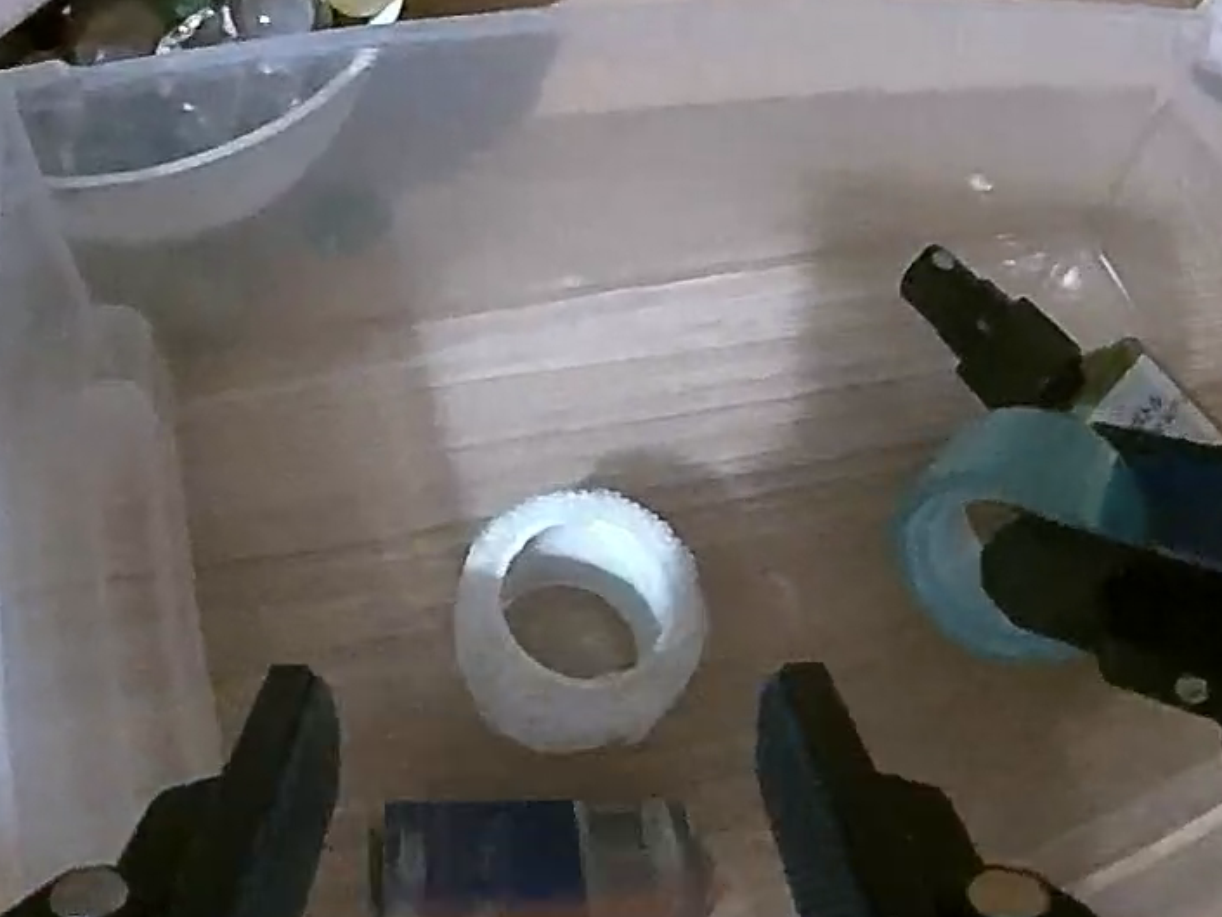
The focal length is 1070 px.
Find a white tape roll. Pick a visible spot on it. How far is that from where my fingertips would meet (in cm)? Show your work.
Where the fingertips would meet: pixel (547, 700), depth ≈ 13.1 cm
White tape roll: pixel (595, 543), depth ≈ 16.9 cm
Ahead = object depth - fingertip depth = 16.9 - 13.1 = 3.8 cm
Right of the fingertips ≈ 0.8 cm
Down from the fingertips ≈ -1.6 cm
Straight-line distance = √(ahead² + right² + down²) = √(3.8² + 0.8² + (-1.6)²) = 4.2 cm
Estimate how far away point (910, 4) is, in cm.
17.6
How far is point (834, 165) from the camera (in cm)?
21.1
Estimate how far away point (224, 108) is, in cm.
15.9
